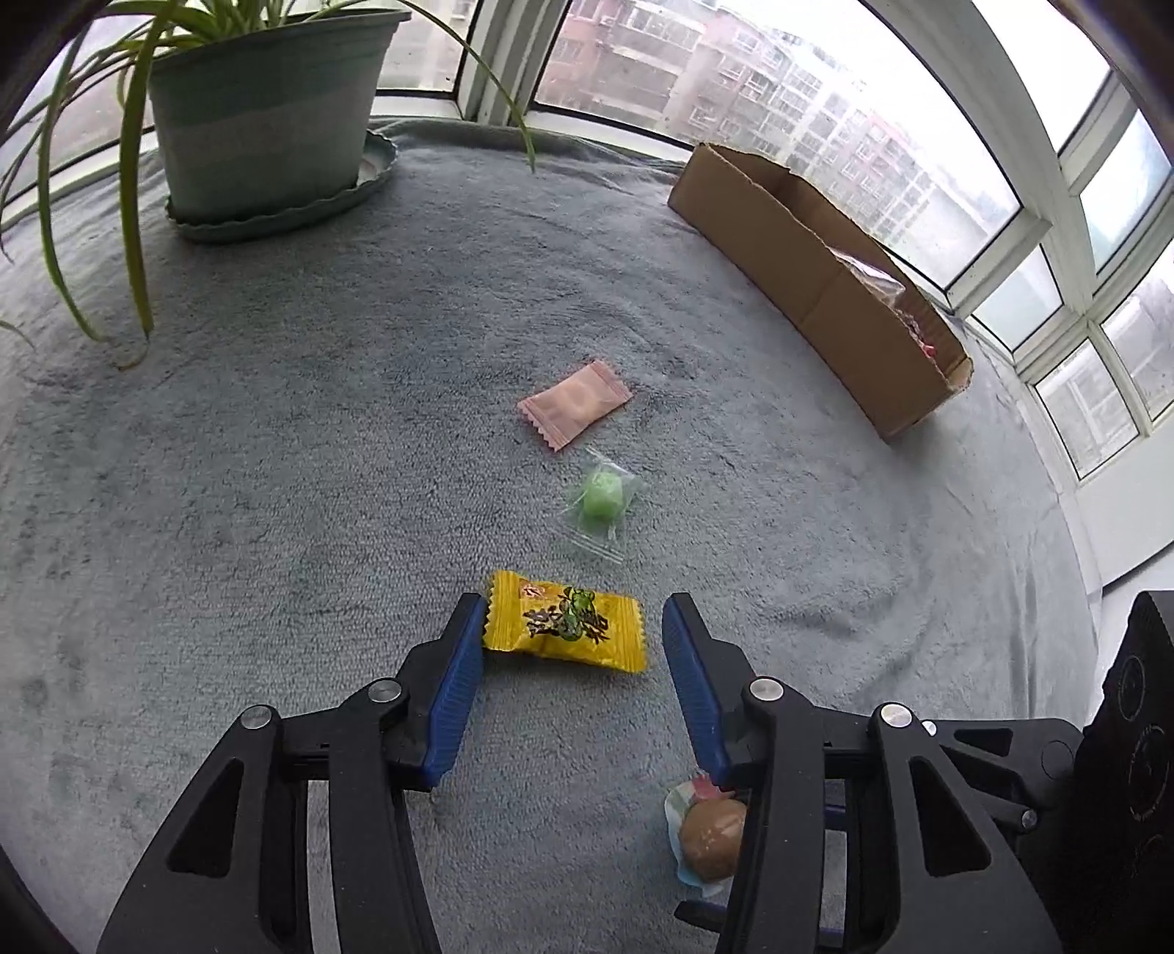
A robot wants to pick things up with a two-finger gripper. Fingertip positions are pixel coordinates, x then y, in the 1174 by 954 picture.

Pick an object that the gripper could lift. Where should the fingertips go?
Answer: [[554, 470], [658, 506]]

